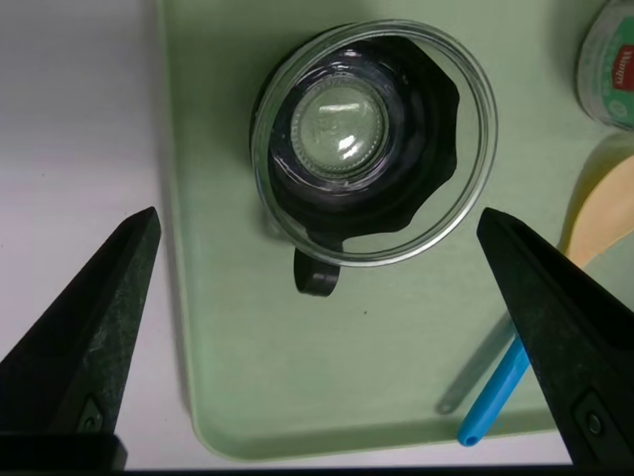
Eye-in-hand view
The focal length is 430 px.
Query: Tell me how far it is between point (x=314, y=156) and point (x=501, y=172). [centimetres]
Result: Around 8.7 centimeters
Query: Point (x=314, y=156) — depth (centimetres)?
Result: Around 17.8 centimeters
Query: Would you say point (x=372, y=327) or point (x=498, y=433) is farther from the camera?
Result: Point (x=498, y=433)
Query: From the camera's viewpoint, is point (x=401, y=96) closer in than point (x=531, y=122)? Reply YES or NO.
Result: YES
